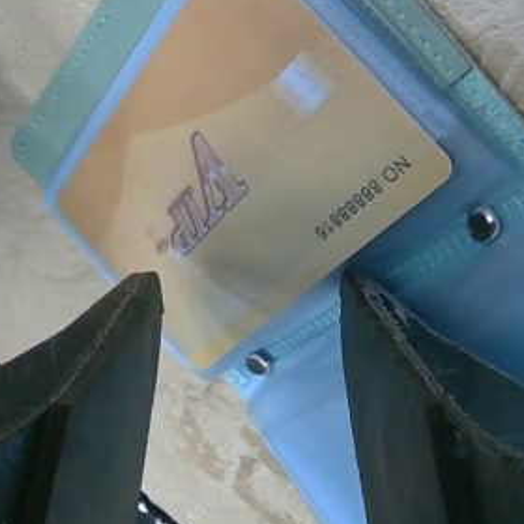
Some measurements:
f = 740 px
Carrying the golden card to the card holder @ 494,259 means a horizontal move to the right in the frame.
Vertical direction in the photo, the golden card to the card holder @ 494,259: down.
